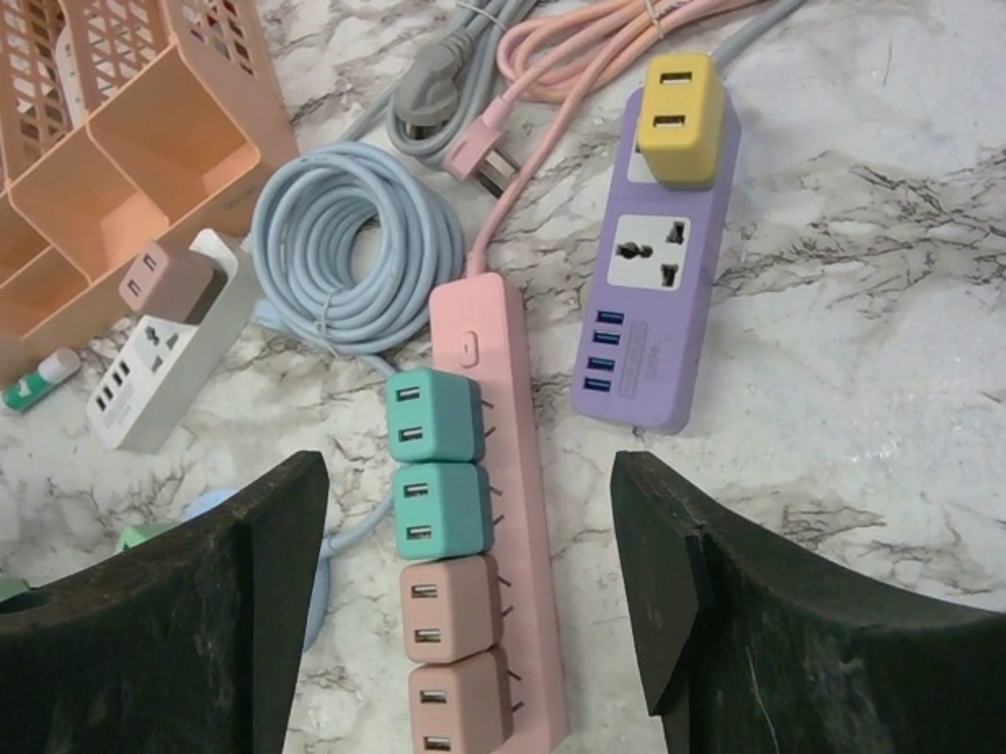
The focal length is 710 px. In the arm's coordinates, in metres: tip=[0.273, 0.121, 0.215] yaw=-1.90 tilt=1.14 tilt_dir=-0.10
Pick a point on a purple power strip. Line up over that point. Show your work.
Purple power strip: pixel (663, 222)
Where the gripper would land: (684, 498)
Error right in the image ≈ 0.006 m (measured parallel to the ground, though from here the point appears left of the landing spot)
Error up in the image ≈ 0.121 m
Image right, in the arm's axes = (cos(yaw), sin(yaw)) = (cos(-1.90), sin(-1.90)) = (-0.323, -0.946)
Image up, in the arm's axes = (-sin(yaw), cos(yaw)) = (0.946, -0.323)
Move = error right · image right + error up · image up = 0.006 · (-0.323, -0.946) + 0.121 · (0.946, -0.323) = (0.113, -0.045) m
New position = tip + move = (0.273, 0.121) + (0.113, -0.045) = (0.386, 0.076) m
Length of the move = √(0.113² + (-0.045)²) = 0.122 m
Lined up already (within 0.02 m)? 0.122 ≥ 0.02, so no
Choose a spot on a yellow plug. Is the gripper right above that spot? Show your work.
Yellow plug: pixel (683, 95)
Where the gripper would land: (684, 498)
Error right in the image ≈ 0.026 m
Error up in the image ≈ 0.152 m
Image right, in the arm's axes = (cos(yaw), sin(yaw)) = (cos(-1.90), sin(-1.90)) = (-0.323, -0.946)
Image up, in the arm's axes = (-sin(yaw), cos(yaw)) = (0.946, -0.323)
Move = error right · image right + error up · image up = 0.026 · (-0.323, -0.946) + 0.152 · (0.946, -0.323) = (0.135, -0.074) m
New position = tip + move = (0.273, 0.121) + (0.135, -0.074) = (0.408, 0.047) m
Length of the move = √(0.135² + (-0.074)²) = 0.154 m
Lined up (within 0.02 m)? 0.154 ≥ 0.02, so no
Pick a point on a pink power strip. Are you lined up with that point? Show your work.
Pink power strip: pixel (476, 304)
Where the gripper would land: (684, 498)
Error right in the image ≈ -0.091 m
Error up in the image ≈ 0.098 m
Image right, in the arm's axes = (cos(yaw), sin(yaw)) = (cos(-1.90), sin(-1.90)) = (-0.323, -0.946)
Image up, in the arm's axes = (-sin(yaw), cos(yaw)) = (0.946, -0.323)
Move = error right · image right + error up · image up = -0.091 · (-0.323, -0.946) + 0.098 · (0.946, -0.323) = (0.122, 0.054) m
New position = tip + move = (0.273, 0.121) + (0.122, 0.054) = (0.395, 0.175) m
Length of the move = √(0.122² + 0.054²) = 0.133 m
Lined up (within 0.02 m)? 0.133 ≥ 0.02, so no
